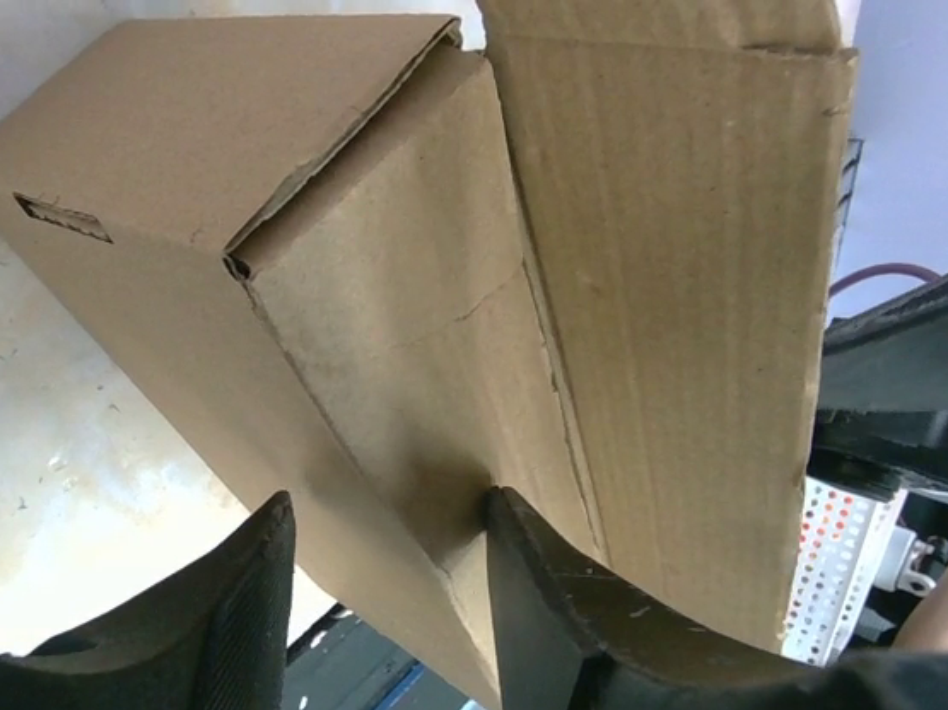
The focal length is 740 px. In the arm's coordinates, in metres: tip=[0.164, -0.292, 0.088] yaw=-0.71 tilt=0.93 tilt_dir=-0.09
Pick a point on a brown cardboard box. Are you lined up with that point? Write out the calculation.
Brown cardboard box: at (245, 180)
Spot straight below the gripper: (394, 505)
Error right in the image ≈ -0.036 m
Error up in the image ≈ 0.065 m
Image right, in the arm's axes = (cos(yaw), sin(yaw)) = (cos(-0.71), sin(-0.71)) = (0.758, -0.652)
Image up, in the arm's axes = (-sin(yaw), cos(yaw)) = (0.652, 0.758)
Move = error right · image right + error up · image up = -0.036 · (0.758, -0.652) + 0.065 · (0.652, 0.758) = (0.015, 0.073) m
Target = tip + move = (0.164, -0.292) + (0.015, 0.073) = (0.179, -0.219) m
Distance to move = √(0.015² + 0.073²) = 0.075 m
Lined up (within 0.02 m)? 0.075 ≥ 0.02, so no
